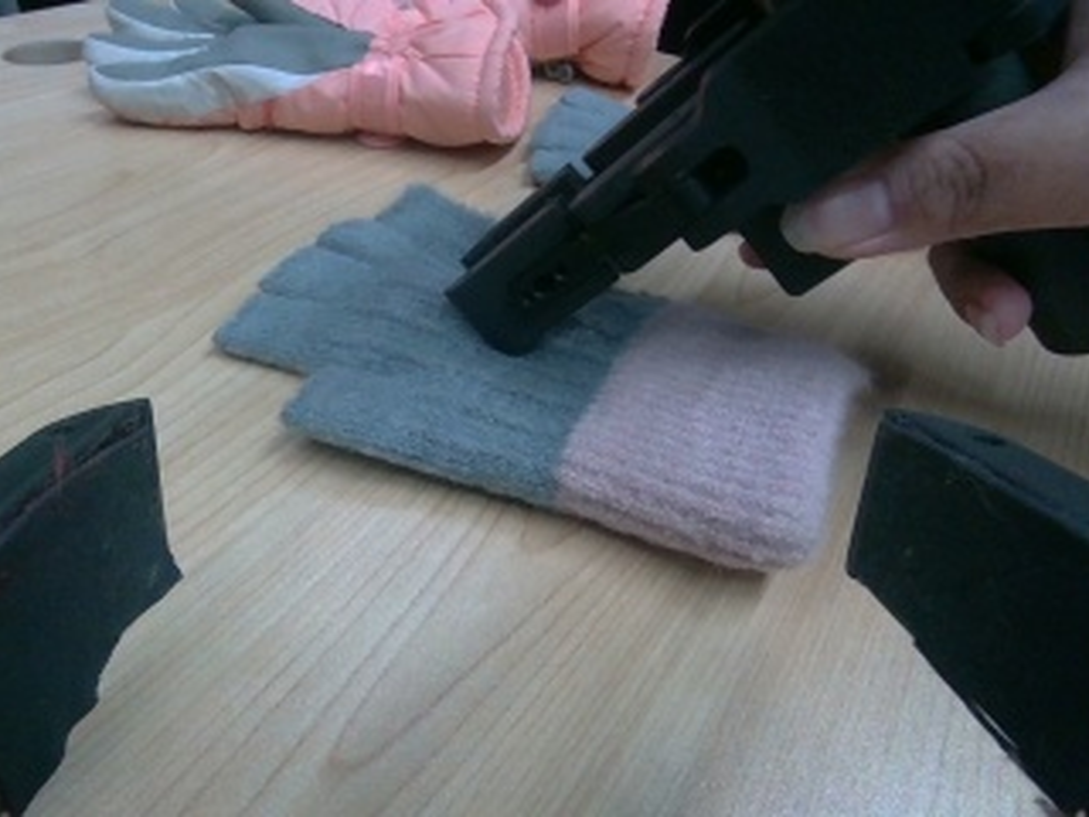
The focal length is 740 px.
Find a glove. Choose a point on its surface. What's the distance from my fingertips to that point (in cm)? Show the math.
Where the fingertips would meet: at (502, 458), depth ≈ 11.4 cm
Glove: at (484, 386), depth ≈ 18.1 cm
Forward = object depth - fingertip depth = 18.1 - 11.4 = 6.7 cm
Right of the fingertips ≈ 0.2 cm
Down from the fingertips ≈ -1.3 cm
Straight-line distance = √(forward² + right² + down²) = √(6.7² + 0.2² + (-1.3)²) = 6.8 cm
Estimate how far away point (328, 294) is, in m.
0.213
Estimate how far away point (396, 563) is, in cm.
15.5
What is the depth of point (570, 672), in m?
0.138
